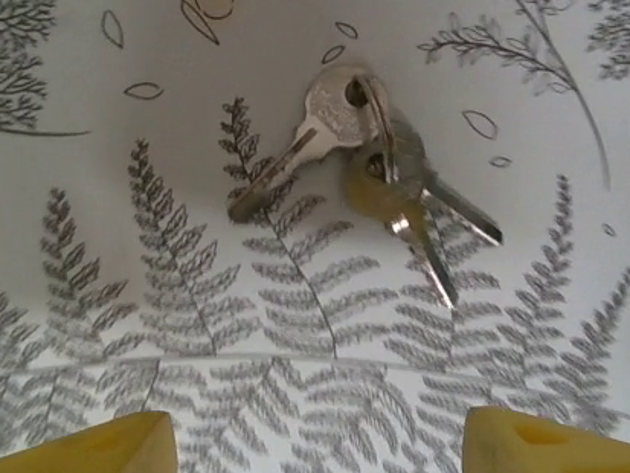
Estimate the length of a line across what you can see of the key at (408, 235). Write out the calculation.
Real size ≈ 3.8 cm
Opposite edges: (352, 158), (456, 300)
Apparent size = √((456 - 352)² + (300 - 158)²) = 176 px
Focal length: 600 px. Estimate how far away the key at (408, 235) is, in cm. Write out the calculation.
Depth = focal length × real size / apparent size = 600 × 3.8 / 176 = 13.0 cm
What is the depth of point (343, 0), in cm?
11.6
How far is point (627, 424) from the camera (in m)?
0.14
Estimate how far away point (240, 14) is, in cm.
11.3
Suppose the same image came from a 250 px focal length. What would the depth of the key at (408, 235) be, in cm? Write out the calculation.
Depth = focal length × real size / apparent size = 250 × 3.8 / 176 = 5.4 cm
